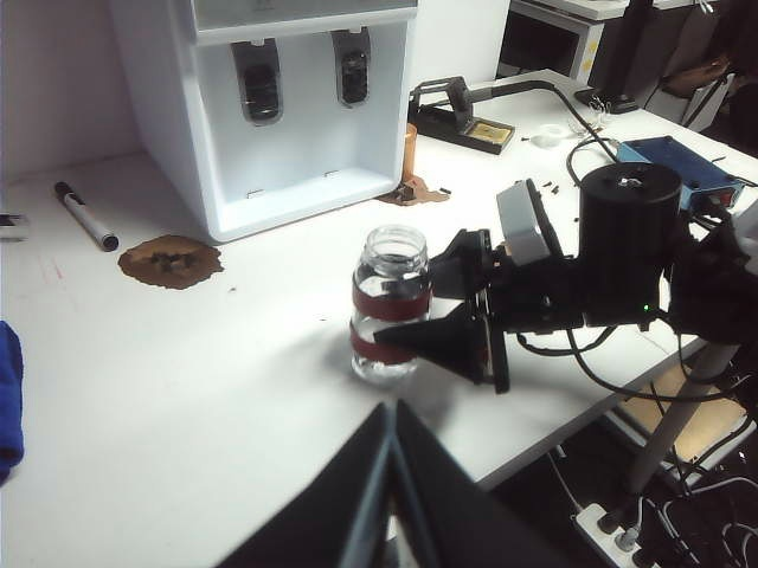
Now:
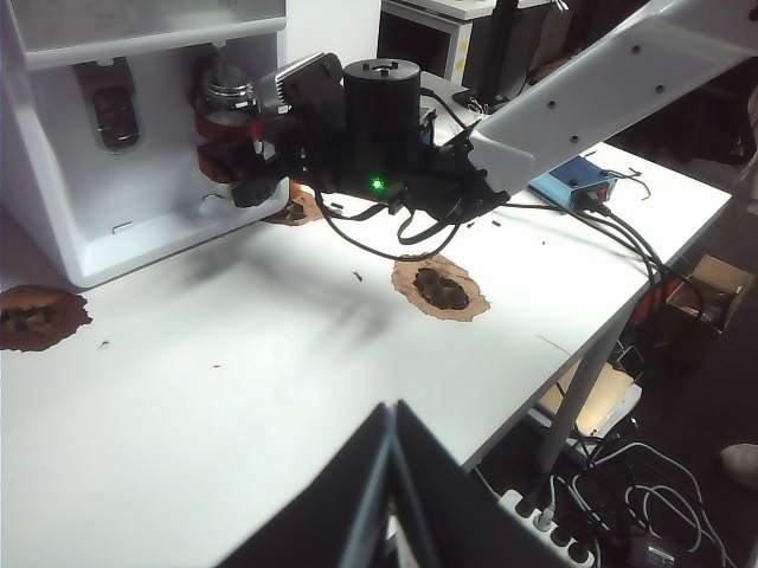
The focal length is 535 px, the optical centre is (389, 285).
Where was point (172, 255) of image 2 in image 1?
[296, 221]
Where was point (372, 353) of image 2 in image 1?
hidden
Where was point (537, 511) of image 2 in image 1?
[620, 530]
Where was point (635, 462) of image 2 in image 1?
[739, 498]
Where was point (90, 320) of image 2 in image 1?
[222, 269]
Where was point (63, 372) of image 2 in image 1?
[197, 308]
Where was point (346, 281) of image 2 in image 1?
hidden
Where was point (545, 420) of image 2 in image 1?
[639, 439]
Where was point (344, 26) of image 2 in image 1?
[471, 22]
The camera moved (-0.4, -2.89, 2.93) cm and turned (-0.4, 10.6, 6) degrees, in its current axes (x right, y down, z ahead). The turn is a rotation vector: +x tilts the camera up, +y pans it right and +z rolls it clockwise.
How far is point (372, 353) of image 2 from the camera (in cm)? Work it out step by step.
In image 1: hidden, so can't triangulate
Depth: about 49.5 cm
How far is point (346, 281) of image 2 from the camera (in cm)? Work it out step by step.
In image 1: hidden, so can't triangulate
Depth: about 56.8 cm
